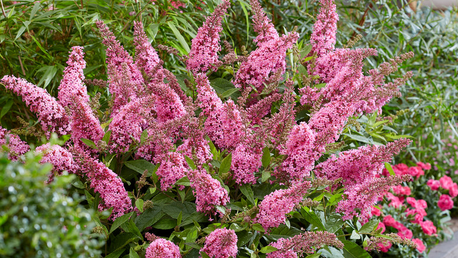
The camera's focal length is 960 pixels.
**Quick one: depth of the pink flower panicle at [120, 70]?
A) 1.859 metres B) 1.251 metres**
A

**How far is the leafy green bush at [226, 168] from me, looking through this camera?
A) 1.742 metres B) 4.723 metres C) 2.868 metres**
A

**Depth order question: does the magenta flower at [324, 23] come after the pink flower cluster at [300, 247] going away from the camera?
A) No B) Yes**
B

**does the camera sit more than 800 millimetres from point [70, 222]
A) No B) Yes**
B

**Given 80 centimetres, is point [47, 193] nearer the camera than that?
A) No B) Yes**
A

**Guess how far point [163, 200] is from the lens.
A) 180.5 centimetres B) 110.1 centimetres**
A

